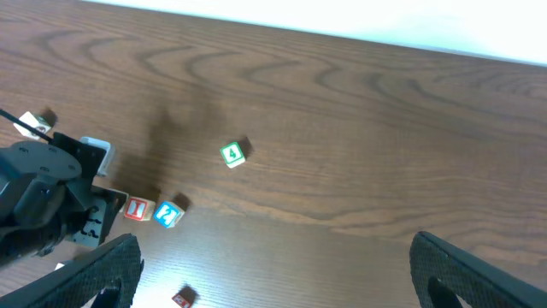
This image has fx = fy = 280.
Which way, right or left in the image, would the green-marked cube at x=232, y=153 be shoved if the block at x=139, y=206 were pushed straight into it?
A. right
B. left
A
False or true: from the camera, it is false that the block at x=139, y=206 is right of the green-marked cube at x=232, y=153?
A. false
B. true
B
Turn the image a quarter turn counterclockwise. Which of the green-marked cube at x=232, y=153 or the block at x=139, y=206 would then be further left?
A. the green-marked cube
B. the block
A
